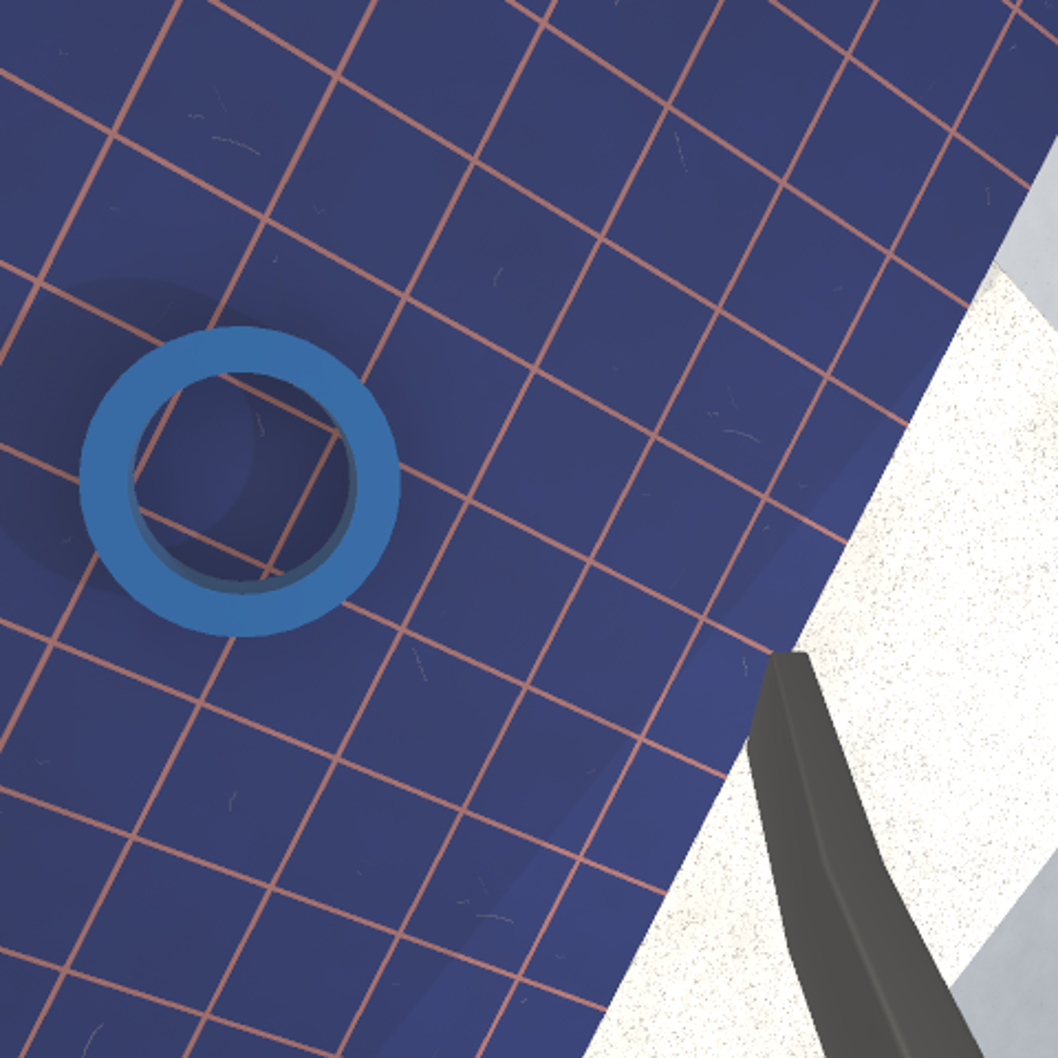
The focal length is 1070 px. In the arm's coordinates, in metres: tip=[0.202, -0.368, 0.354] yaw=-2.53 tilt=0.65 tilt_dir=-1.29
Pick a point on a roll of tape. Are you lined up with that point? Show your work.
Roll of tape: pixel (206, 591)
Going straight down, the gripper lands at: (274, 492)
Gap right in the picture ≈ -0.024 m
Gap up in the picture ≈ -0.031 m
Picture right, in the arm's axes = (cos(yaw), sin(yaw)) = (cos(-2.53), sin(-2.53)) = (-0.819, -0.574)
Picture up, in the arm's axes = (-sin(yaw), cos(yaw)) = (0.574, -0.819)
Move = gap right * picture right + gap up * picture up = -0.024 * (-0.819, -0.574) + (-0.031) * (0.574, -0.819) = (0.002, 0.039) m
Target = tip + move = (0.202, -0.368) + (0.002, 0.039) = (0.204, -0.329) m
Distance to move = sqrt(0.002^2 + 0.039^2) = 0.039 m
Lined up (within 0.02 m)? 0.039 >= 0.02, so no
